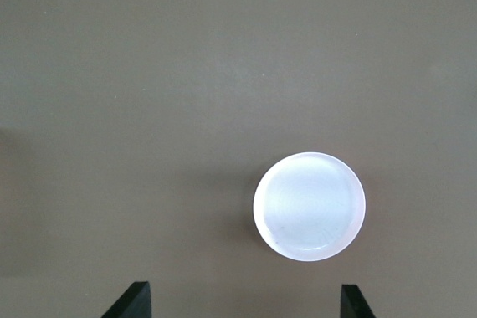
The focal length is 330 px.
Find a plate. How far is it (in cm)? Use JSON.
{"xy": [310, 203], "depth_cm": 55.0}
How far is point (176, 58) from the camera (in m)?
0.52
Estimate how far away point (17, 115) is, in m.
0.52
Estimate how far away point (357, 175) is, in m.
0.55
